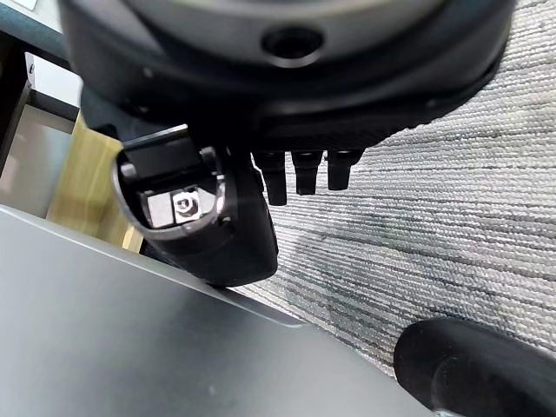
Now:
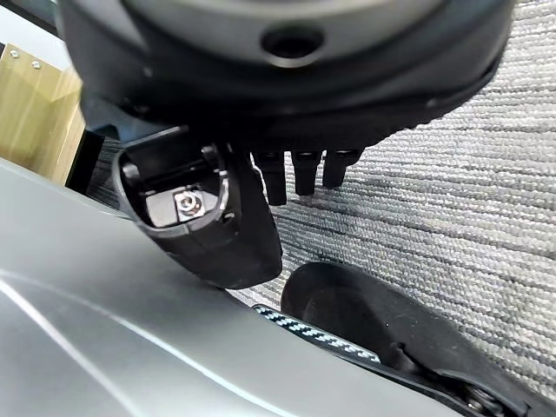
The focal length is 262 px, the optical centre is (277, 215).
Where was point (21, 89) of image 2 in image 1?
[94, 147]
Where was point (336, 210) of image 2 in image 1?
[445, 260]
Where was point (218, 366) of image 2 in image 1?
out of view
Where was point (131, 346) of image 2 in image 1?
out of view
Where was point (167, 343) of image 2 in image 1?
out of view
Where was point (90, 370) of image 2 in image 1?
out of view
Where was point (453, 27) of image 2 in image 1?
on the gripper
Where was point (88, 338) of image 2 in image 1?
out of view
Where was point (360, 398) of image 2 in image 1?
out of view
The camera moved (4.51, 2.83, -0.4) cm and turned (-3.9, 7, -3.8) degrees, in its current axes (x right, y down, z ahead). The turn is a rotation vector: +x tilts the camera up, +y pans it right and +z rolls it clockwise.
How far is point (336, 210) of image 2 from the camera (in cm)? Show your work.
In image 1: (445, 260)
Lens distortion: small
Corrected for the turn = (445, 260) rotated by (3.9, -7, 3.8) degrees = (399, 249)
Disparity in x = 399 - 336 = 63 px
Pixels from centre = 399 - 277 = 122 px
Depth = (focal length * move right - pixels from centre * move ahead) / disparity = (262 * 4.51 - 122 * (-0.4)) / 63 = (1181.62 - (-48.8)) / 63 = 1230.42 / 63 = 19.5 cm
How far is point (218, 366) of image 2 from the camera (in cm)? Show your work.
In image 1: out of view, so can't triangulate
Estimated depth ~ 7.1 cm
